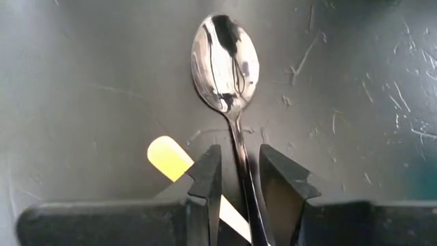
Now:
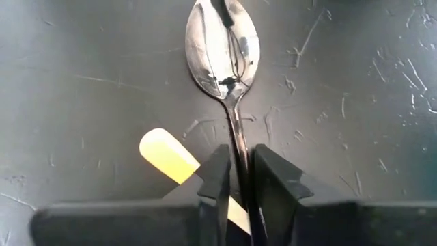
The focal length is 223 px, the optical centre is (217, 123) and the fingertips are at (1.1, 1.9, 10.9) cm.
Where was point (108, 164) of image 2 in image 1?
[117, 168]
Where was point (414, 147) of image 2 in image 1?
[397, 163]
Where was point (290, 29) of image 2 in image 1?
[288, 50]
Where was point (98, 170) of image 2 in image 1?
[108, 173]
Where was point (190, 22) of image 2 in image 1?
[197, 43]
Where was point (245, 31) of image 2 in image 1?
[247, 57]
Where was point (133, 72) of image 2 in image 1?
[143, 85]
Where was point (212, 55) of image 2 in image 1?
[216, 73]
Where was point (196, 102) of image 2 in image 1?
[200, 115]
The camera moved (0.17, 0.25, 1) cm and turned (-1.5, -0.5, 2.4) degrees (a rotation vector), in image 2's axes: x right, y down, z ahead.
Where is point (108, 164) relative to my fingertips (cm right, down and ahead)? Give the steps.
Same point in image 1: (117, 168)
Lens distortion: small
Without the rotation = (117, 168) rotated by (1.5, 0.5, -2.4) degrees = (122, 166)
Disparity in x = 122 - 108 = 14 px
Pixels from centre = 122 - 217 = -95 px
Depth = (focal length * move right - pixels from centre * move ahead) / disparity = (223 * 0.17 - (-95) * 1) / 14 = (37.91 - (-95)) / 14 = 132.91 / 14 = 9.5 cm
Right of the camera = (x - centre x) * depth / focal length = (108 - 217) * 9.5 / 223 = -4.6 cm
Down from the camera = (y - centre y) * depth / focal length = (164 - 123) * 9.5 / 223 = 1.7 cm
Offset = (right, down, depth) - fingertips = (-4.6, 1.7, 9.5) - (1.1, 1.9, 10.9) = (-5.7, -0.2, -1.4) cm
Would closing now pinch that exact spot? no
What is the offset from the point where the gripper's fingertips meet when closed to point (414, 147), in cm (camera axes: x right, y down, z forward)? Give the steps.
Same point in image 1: (397, 163)
Lens distortion: small
Without the rotation = (397, 163) rotated by (1.5, 0.5, -2.4) degrees = (401, 150)
Disparity in x = 401 - 414 = -13 px
Pixels from centre = 401 - 217 = 184 px
Depth = (focal length * move right - pixels from centre * move ahead) / disparity = (223 * 0.17 - 184 * 1) / (-13) = (37.91 - 184) / (-13) = -146.09 / (-13) = 11.2 cm
Right of the camera = (x - centre x) * depth / focal length = (414 - 217) * 11.2 / 223 = 9.9 cm
Down from the camera = (y - centre y) * depth / focal length = (147 - 123) * 11.2 / 223 = 1.2 cm
Offset = (right, down, depth) - fingertips = (9.9, 1.2, 11.2) - (1.1, 1.9, 10.9) = (8.8, -0.7, 0.3) cm
Would closing now pinch that exact spot? no
